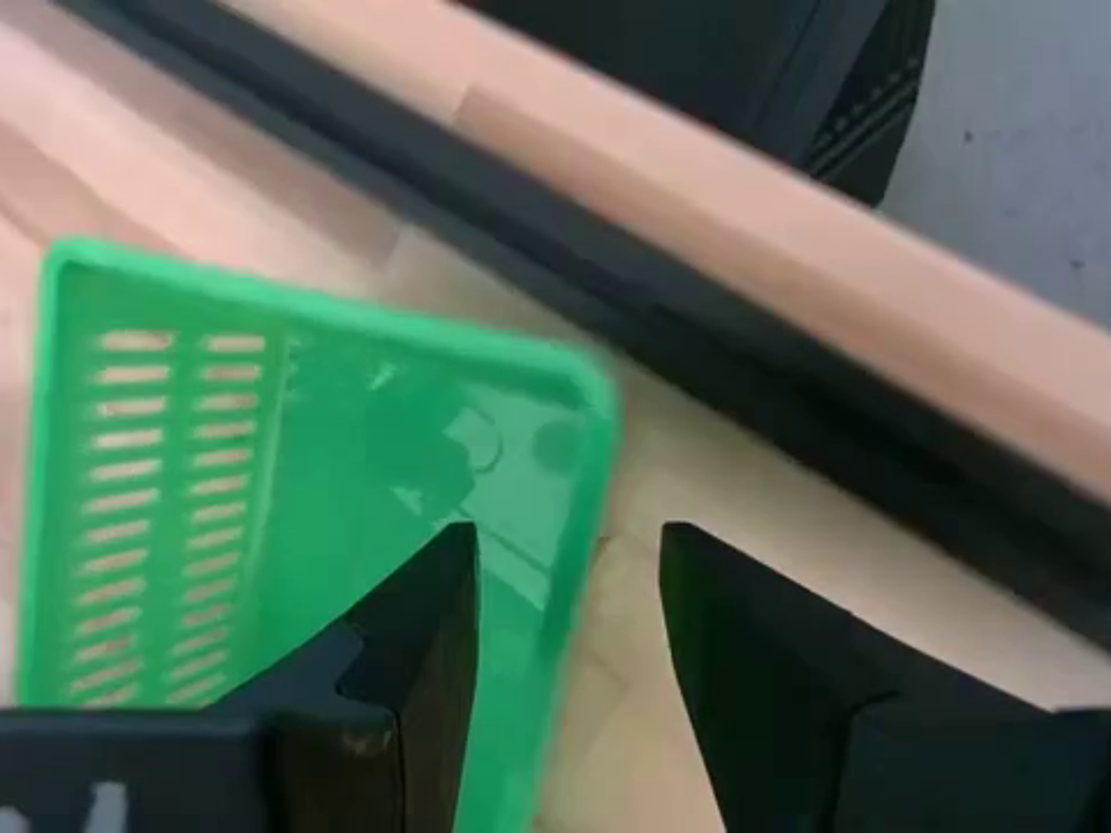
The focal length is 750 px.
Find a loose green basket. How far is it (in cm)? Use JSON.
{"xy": [285, 500], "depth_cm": 19.6}
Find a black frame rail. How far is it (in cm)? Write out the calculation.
Pixel: (538, 255)
Opposite edges: (645, 365), (697, 272)
Size in the image = √((697 - 645)² + (365 - 272)²) = 107 px
Actual size ≈ 2.1 cm
Depth = focal length · actual size / size in the image = 750 · 2.1 / 107 = 14.7 cm
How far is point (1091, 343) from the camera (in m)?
0.127
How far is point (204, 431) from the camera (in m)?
0.180
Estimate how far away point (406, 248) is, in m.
0.179
